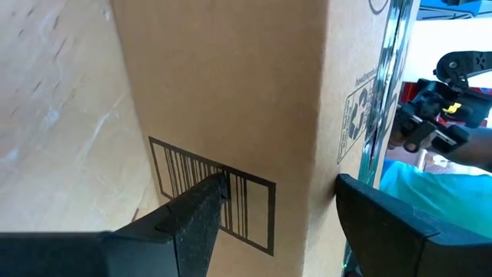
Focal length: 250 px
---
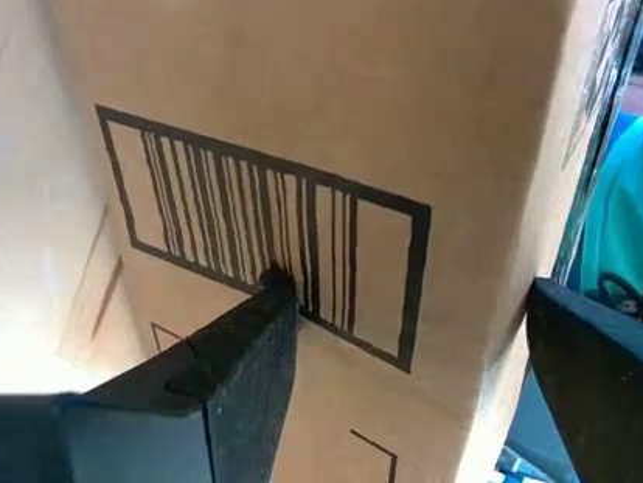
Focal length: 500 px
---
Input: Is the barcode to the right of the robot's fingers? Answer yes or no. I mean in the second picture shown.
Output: No.
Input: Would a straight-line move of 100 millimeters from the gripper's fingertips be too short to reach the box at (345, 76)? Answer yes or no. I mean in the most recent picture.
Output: No.
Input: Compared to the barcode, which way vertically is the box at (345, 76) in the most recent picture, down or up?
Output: Up.
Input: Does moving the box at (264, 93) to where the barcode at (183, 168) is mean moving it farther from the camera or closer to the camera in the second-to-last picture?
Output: Farther.
